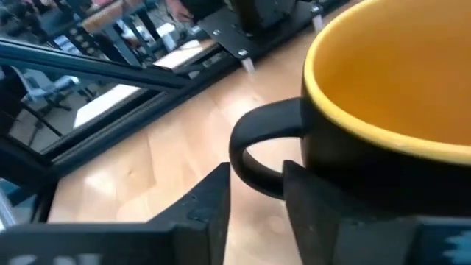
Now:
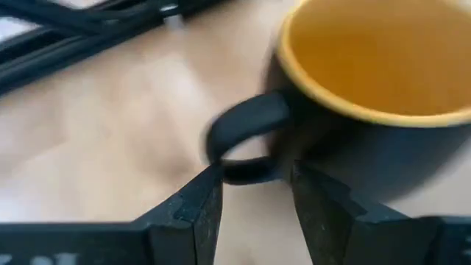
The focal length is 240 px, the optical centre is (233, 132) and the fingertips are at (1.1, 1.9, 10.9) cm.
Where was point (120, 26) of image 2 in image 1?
[202, 75]
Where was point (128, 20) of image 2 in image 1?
[208, 69]
